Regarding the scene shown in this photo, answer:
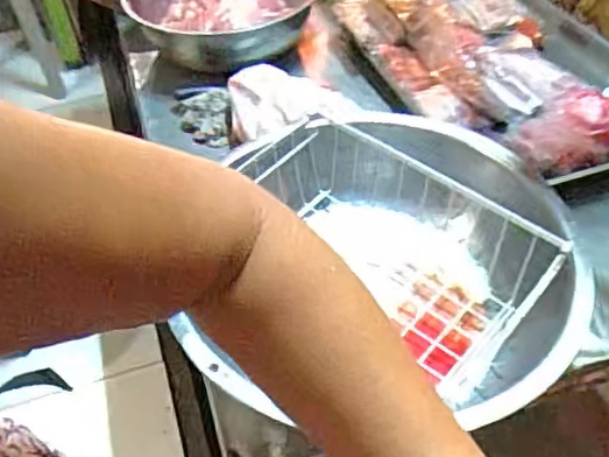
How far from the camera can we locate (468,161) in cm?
84.6

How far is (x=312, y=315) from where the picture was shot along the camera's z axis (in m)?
0.339

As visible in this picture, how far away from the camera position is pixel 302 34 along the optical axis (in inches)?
48.45

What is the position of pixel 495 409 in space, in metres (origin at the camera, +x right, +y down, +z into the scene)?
(0.171, 0.162, 0.617)

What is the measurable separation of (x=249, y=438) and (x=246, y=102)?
53.7cm

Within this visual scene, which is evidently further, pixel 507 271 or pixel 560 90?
pixel 560 90

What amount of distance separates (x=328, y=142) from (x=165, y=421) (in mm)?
883

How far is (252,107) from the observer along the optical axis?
1037 mm

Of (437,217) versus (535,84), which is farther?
(535,84)

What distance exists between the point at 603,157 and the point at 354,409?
749 mm

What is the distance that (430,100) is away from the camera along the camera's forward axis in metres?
1.063

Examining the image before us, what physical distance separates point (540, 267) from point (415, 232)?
21.1 cm

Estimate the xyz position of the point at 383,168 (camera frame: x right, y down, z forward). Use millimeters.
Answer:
(100, -76, 853)

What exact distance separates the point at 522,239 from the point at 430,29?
0.508 metres

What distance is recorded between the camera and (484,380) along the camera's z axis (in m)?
0.750

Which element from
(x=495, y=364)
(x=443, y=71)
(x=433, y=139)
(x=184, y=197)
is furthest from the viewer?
(x=443, y=71)

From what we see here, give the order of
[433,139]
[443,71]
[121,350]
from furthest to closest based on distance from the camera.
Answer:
[121,350], [443,71], [433,139]

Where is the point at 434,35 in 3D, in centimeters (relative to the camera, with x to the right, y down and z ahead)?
(21.9, -32.5, 112.8)

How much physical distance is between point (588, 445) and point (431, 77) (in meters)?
0.612

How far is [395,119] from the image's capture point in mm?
895

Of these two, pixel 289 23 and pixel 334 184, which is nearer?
pixel 334 184

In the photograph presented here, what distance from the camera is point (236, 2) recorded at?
1179 millimetres

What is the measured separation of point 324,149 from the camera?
2.873 feet
